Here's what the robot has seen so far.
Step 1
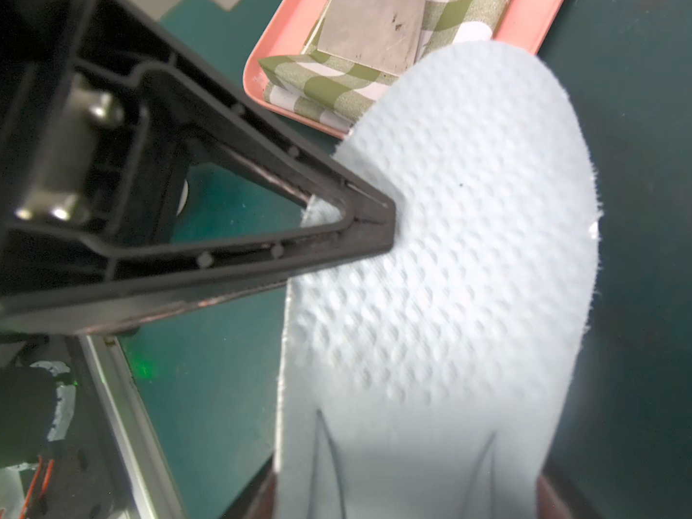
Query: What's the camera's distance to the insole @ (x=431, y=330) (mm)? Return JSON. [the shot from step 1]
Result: {"value_mm": 81}
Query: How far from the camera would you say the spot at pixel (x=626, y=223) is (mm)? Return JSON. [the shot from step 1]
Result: {"value_mm": 156}
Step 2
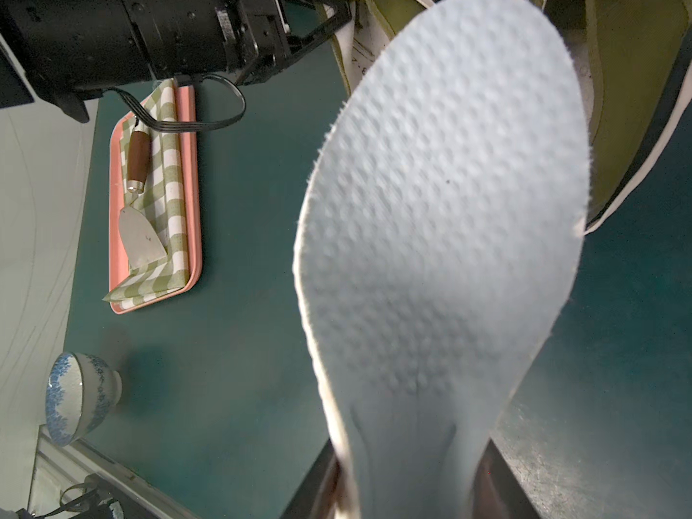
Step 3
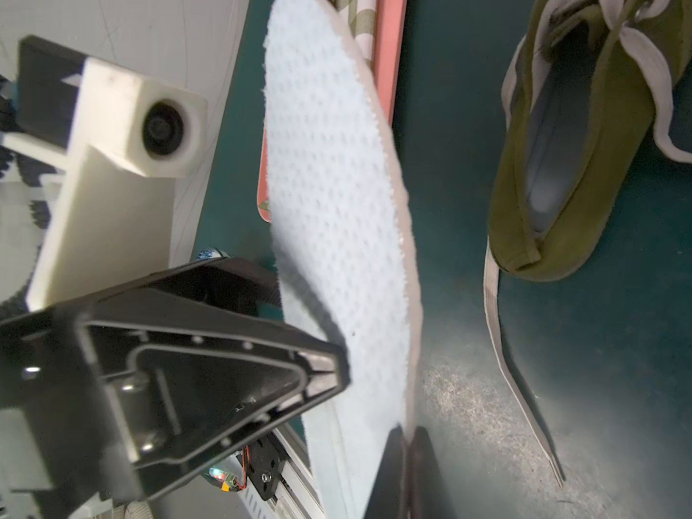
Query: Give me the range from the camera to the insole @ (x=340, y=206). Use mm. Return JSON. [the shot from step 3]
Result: {"value_mm": 96}
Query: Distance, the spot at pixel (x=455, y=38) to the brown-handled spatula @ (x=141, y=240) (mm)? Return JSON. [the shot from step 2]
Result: {"value_mm": 567}
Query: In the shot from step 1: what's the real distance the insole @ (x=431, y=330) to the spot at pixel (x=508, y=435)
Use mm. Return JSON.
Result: {"value_mm": 29}
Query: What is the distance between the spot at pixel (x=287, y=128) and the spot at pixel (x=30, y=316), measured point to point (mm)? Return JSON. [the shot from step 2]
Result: {"value_mm": 612}
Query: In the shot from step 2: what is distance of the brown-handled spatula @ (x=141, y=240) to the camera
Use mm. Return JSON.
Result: {"value_mm": 534}
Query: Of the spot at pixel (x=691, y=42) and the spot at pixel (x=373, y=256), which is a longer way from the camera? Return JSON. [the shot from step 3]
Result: {"value": "spot at pixel (x=691, y=42)"}
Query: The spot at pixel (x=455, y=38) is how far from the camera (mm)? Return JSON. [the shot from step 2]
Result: {"value_mm": 64}
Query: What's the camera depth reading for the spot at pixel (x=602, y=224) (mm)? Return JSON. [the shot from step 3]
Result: {"value_mm": 176}
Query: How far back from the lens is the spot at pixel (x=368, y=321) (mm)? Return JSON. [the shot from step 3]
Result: {"value_mm": 95}
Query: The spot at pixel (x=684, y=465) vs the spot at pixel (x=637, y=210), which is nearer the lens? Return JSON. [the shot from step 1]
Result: {"value": "spot at pixel (x=684, y=465)"}
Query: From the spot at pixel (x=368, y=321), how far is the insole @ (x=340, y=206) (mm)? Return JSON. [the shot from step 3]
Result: {"value_mm": 32}
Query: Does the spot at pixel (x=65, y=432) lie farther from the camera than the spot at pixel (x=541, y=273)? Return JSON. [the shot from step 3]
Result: {"value": false}
